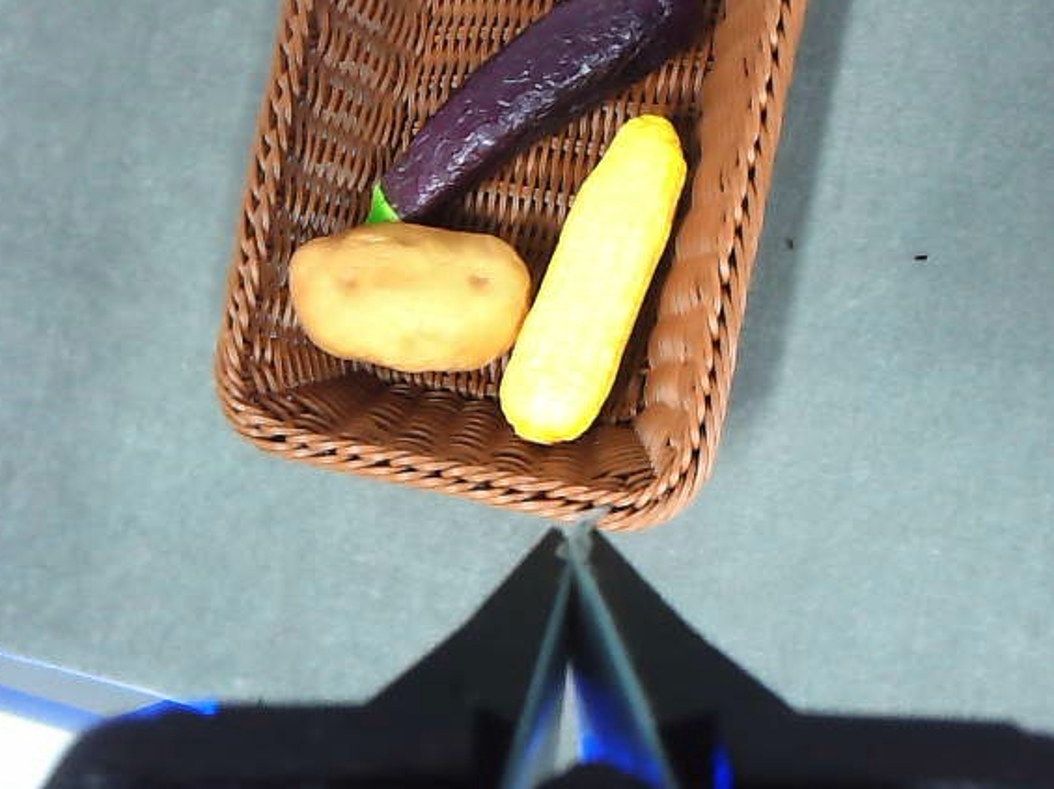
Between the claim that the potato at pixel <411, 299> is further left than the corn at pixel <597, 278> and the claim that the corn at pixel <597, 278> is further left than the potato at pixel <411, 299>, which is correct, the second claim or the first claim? the first claim
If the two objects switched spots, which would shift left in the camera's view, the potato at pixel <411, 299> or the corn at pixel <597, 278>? the corn
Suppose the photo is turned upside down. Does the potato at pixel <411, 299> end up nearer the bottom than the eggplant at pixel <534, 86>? no
